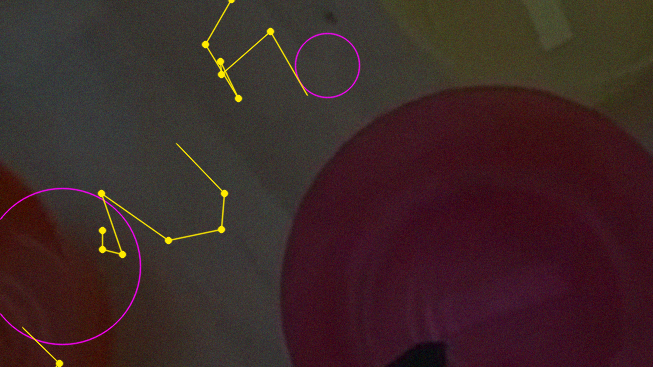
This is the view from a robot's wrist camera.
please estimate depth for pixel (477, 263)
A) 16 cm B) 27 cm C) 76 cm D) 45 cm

B

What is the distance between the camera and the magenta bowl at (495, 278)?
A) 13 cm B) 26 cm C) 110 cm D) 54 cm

B

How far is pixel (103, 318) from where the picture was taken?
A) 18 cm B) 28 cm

B

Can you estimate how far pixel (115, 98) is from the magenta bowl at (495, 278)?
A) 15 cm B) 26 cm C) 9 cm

A

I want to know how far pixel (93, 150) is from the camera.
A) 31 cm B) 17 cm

A

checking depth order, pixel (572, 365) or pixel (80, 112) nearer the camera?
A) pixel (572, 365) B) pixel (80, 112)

A

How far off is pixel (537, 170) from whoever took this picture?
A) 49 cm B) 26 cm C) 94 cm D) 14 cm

B

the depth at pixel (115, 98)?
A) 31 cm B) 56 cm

A

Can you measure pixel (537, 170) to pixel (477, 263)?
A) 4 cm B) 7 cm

A

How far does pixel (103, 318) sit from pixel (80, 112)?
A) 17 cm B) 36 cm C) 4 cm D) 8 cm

D

